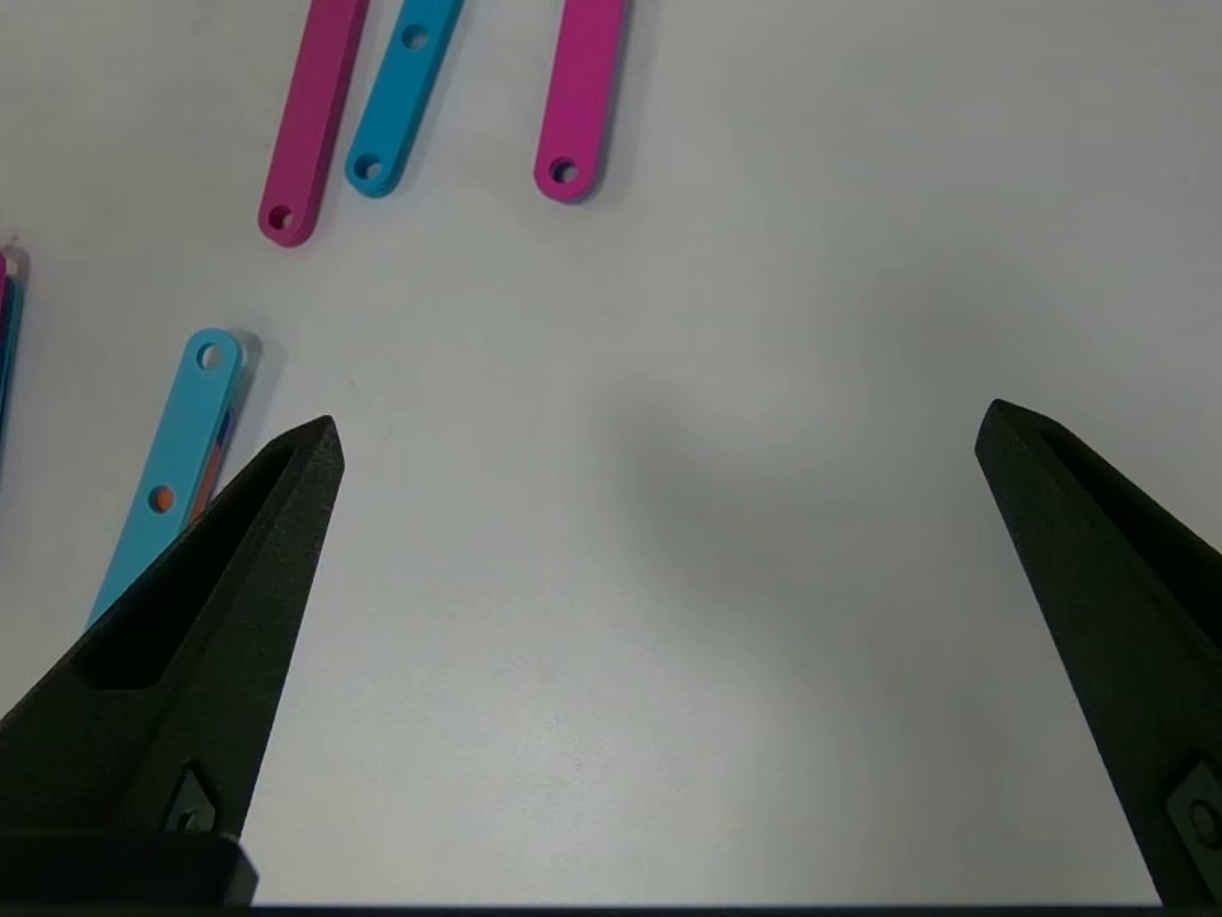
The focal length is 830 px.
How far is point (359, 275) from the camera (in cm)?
28.6
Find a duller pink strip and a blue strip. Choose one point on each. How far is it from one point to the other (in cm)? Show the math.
Duller pink strip: at (593, 78), depth ≈ 27.0 cm
Blue strip: at (395, 87), depth ≈ 28.6 cm
Offset in the image plane ≈ 6.9 cm
Depth offset = 28.6 - 27.0 = 1.6 cm
Total distance = sqrt(offset in the image plane^2 + depth offset^2) = sqrt(6.9^2 + 1.6^2) = 7.1 cm
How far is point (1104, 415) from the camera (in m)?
0.243
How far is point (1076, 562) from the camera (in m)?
0.096
